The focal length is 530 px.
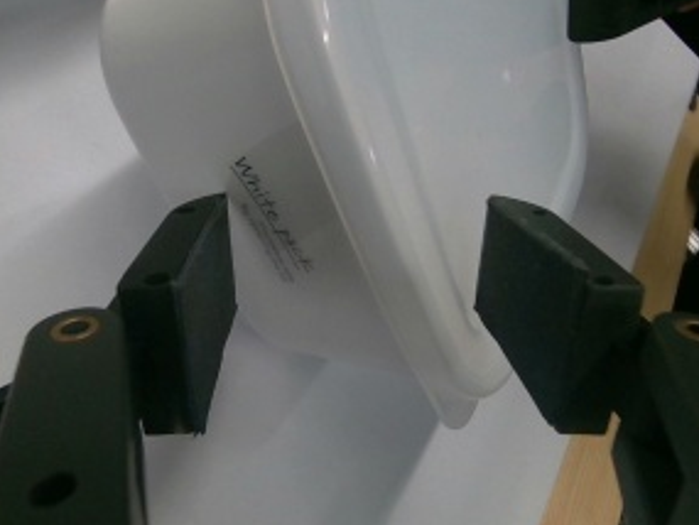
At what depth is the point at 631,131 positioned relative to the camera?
1.054ft

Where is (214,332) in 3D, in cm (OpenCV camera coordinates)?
(-2.4, 1.2, 9.2)

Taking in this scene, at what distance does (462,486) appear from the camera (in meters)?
0.164

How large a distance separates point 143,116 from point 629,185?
26.7 centimetres

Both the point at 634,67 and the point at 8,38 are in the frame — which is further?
the point at 634,67

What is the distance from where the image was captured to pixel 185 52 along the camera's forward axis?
0.314 feet

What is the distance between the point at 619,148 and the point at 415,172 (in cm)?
25.8

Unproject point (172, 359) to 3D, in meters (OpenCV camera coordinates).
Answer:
(-0.026, 0.014, 0.076)

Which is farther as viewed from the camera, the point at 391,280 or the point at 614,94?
the point at 614,94

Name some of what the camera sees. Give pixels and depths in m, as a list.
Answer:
- white tub (207, 104): 0.099 m

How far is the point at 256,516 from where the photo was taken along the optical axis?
13.1cm

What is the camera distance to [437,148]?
108mm

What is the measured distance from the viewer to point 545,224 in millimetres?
94

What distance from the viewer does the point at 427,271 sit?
3.64 inches

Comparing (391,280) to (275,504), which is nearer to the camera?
(391,280)

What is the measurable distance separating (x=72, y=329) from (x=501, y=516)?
14.5cm

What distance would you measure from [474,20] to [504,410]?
0.413ft

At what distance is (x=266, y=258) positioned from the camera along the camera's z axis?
0.116 metres
